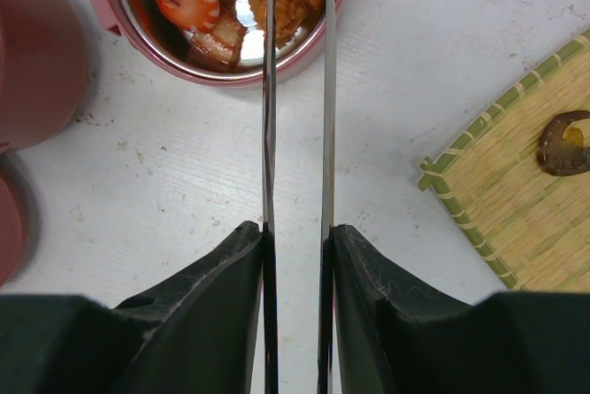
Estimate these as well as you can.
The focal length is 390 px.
Sweeping right in the camera image, does the gripper travel toward or away from the food @ column 565, row 158?
Toward.
If the gripper swept sideways toward the food @ column 565, row 158, which of its sides, left or right, would the gripper reach first, as seen from the camera?
Left.
